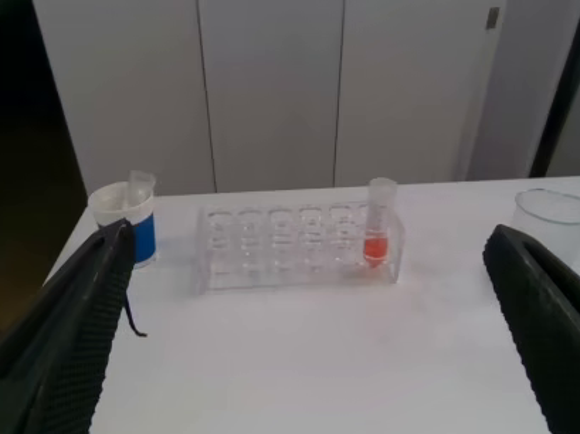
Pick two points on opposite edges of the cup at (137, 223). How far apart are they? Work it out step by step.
Real size ≈ 10.4 cm
Edges: (116, 183), (154, 256)
Apparent size = √((154 − 116)² + (256 − 183)²) = 82 px
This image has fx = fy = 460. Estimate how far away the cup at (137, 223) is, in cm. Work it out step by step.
Depth = focal length × real size ÷ apparent size = 460 × 10.4 ÷ 82 = 58.3 cm
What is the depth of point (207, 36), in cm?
121.6
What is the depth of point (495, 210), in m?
0.673
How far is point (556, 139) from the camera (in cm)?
166.0
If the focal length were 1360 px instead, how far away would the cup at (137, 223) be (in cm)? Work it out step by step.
Depth = focal length × real size ÷ apparent size = 1360 × 10.4 ÷ 82 = 172.5 cm
